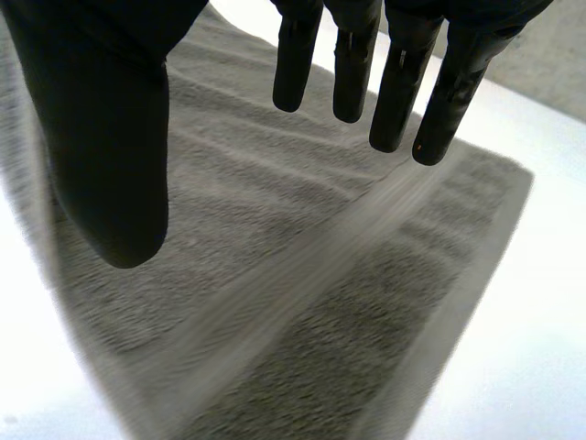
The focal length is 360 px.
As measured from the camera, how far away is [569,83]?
587 mm

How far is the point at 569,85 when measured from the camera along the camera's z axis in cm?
58.7

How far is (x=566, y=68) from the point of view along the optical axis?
582 millimetres

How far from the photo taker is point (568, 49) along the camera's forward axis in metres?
0.571

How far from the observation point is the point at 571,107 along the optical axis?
23.53 inches

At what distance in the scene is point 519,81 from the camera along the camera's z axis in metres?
0.628

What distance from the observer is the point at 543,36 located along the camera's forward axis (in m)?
0.583

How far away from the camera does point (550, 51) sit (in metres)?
0.586

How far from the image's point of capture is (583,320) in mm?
232
